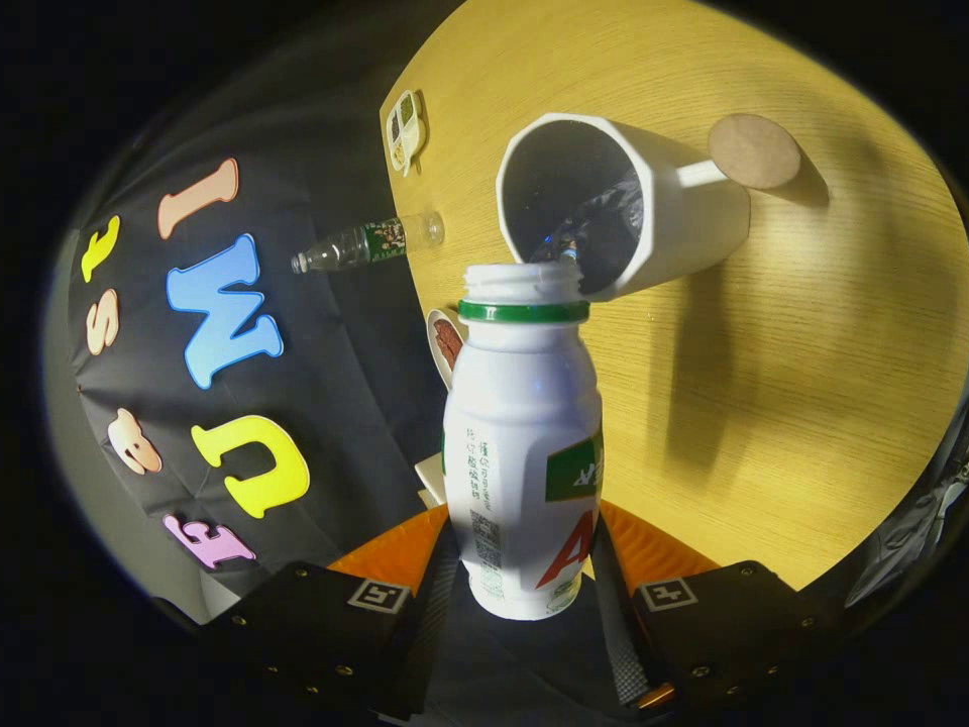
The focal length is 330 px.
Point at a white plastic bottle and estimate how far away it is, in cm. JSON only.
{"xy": [523, 443], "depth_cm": 8.5}
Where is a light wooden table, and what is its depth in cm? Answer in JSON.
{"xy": [784, 403], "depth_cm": 14.8}
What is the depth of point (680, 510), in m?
0.253
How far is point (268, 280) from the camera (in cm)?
56.3
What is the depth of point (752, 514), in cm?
18.9
